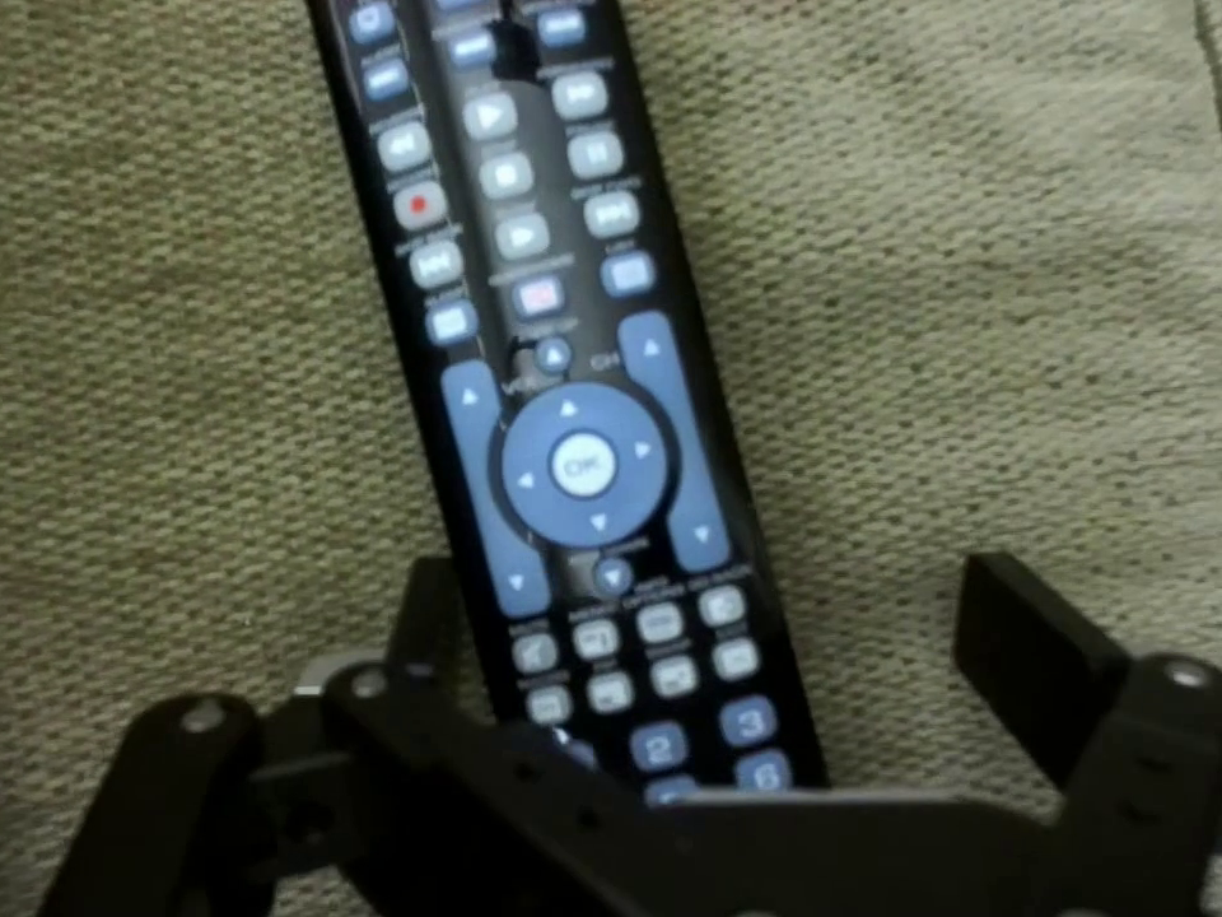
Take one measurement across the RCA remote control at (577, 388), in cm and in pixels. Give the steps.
Physical size ~ 4.2 cm
Opposite edges: (422, 431), (710, 353)
Size in pixels = sqrt((710 - 422)**2 + (431 - 353)**2) = 298 px
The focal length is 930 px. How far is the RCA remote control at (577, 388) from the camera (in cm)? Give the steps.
Depth = focal length * physical size / size in pixels = 930 * 4.2 / 298 = 13.1 cm
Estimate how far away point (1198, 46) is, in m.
0.162
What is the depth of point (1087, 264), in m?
0.156
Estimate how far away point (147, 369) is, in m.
0.152
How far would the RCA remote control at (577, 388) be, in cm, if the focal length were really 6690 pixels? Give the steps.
Depth = focal length * physical size / size in pixels = 6690 * 4.2 / 298 = 94.3 cm
